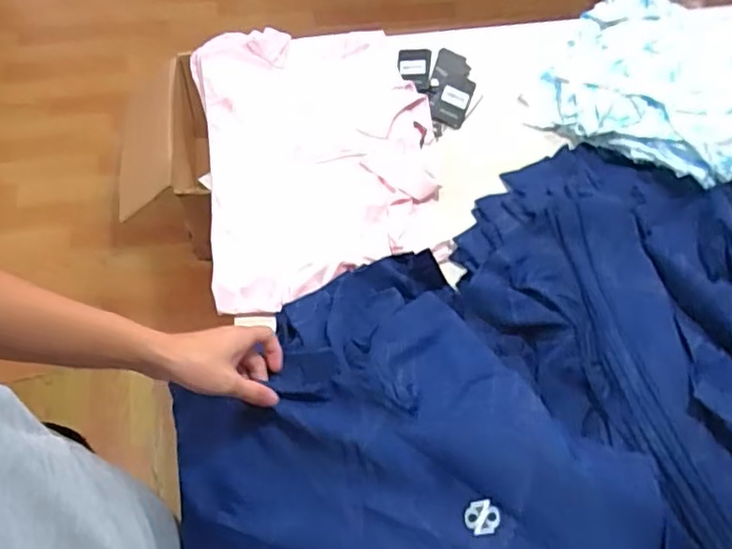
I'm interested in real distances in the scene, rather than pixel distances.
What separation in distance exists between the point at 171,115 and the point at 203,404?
125.8 centimetres

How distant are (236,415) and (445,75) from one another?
0.617 meters

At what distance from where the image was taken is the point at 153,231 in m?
1.596

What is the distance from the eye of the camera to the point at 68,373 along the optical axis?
139.7cm

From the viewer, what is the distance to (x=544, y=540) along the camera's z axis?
55.0 cm

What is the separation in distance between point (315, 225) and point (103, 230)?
1.013 meters

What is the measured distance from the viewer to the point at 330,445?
64.0cm

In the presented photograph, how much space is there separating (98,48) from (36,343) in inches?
62.93

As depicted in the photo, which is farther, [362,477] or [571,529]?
[362,477]

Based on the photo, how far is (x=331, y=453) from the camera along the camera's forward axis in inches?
25.12

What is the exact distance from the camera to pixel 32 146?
1.723m

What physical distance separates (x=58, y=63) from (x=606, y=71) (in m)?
1.615

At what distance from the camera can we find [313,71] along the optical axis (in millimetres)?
948

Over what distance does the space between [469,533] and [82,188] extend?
148.4 cm

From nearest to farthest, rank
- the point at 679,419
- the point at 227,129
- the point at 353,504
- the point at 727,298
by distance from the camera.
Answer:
the point at 353,504, the point at 679,419, the point at 727,298, the point at 227,129

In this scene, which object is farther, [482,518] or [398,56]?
[398,56]

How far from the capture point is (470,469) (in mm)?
610

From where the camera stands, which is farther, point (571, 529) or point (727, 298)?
point (727, 298)

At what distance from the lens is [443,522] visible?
23.08 inches

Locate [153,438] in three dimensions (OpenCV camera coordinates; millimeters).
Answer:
(-497, 373, 1426)

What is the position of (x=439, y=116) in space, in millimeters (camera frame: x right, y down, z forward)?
(107, -244, 948)

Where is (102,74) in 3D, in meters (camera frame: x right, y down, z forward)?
(-0.812, -0.616, 1.794)

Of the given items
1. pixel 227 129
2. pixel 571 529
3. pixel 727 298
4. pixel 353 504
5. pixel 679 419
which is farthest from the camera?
pixel 227 129
